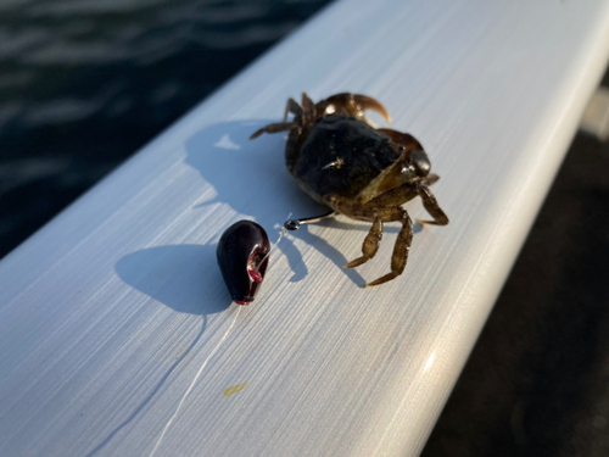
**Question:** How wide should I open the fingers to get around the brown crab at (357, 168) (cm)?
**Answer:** roughly 4.7 cm

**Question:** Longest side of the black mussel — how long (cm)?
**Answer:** roughly 1.9 cm

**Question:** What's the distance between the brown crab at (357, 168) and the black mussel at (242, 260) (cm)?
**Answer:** roughly 3.9 cm

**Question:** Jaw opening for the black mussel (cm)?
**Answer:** roughly 1.1 cm

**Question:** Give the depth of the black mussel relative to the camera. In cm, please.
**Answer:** roughly 13.4 cm

